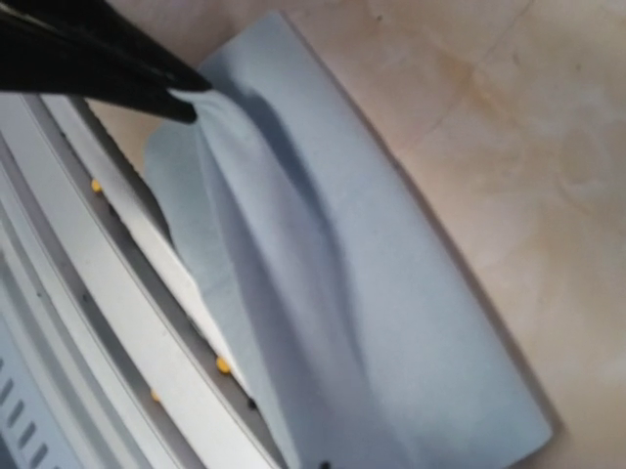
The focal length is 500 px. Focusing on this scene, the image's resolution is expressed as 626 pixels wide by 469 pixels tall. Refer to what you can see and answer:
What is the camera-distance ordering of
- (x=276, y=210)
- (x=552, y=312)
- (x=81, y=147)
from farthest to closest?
(x=81, y=147) > (x=276, y=210) > (x=552, y=312)

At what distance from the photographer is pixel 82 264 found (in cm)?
17.4

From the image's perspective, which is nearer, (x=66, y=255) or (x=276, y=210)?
(x=276, y=210)

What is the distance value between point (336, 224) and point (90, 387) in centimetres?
11.1

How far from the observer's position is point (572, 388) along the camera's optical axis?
103mm

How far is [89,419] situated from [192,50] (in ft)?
0.44

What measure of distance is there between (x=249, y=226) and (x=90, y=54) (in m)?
0.06

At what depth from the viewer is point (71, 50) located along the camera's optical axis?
0.339 ft

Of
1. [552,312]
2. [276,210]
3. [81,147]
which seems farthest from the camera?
[81,147]

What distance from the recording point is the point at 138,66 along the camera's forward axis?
4.51 inches

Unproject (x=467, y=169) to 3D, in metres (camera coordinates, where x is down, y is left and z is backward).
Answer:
(-0.016, -0.039, -0.118)

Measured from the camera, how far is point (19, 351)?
7.33 inches

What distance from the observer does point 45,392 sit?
177 millimetres

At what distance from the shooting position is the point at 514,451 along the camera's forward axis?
4.07 inches

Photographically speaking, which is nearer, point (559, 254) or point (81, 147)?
point (559, 254)

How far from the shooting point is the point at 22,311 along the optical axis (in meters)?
0.19

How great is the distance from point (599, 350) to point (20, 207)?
0.21 metres

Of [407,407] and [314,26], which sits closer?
[407,407]

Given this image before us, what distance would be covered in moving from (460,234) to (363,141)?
34mm

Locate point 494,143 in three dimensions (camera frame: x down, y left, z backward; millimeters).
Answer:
(-22, -45, -115)

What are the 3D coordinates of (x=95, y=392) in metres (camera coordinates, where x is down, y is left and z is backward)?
(0.056, 0.076, -0.166)

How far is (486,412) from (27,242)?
18.2cm

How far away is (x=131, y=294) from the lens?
6.41 inches
